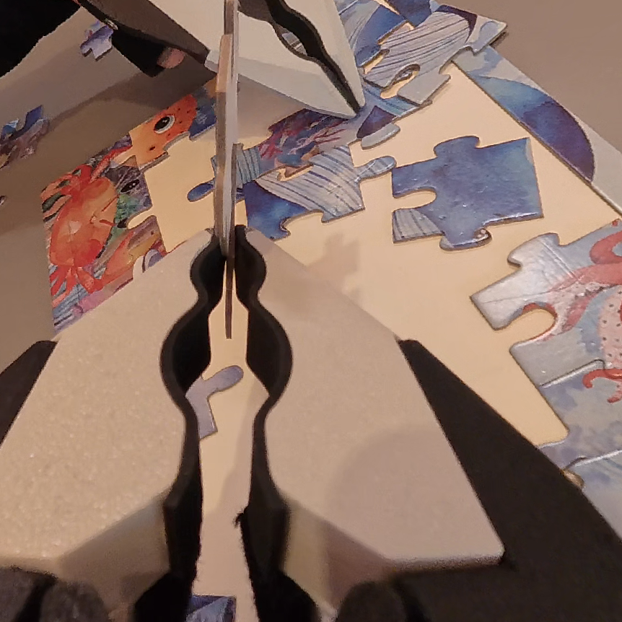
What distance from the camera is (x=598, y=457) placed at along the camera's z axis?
15.7 cm

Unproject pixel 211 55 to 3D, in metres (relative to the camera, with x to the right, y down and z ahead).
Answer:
(-0.039, -0.095, 0.208)

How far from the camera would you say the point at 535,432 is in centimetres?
16.5

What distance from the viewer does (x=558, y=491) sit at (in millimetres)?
78

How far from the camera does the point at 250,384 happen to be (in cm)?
20.2

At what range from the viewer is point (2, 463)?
0.228ft

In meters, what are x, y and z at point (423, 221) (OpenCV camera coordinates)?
(0.036, -0.031, 0.208)

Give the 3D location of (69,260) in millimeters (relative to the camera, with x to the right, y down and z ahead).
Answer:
(-121, -25, 270)

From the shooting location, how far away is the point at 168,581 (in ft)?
0.580

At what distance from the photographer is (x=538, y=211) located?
196 mm

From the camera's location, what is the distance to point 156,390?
0.273ft

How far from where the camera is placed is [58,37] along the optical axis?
402 mm
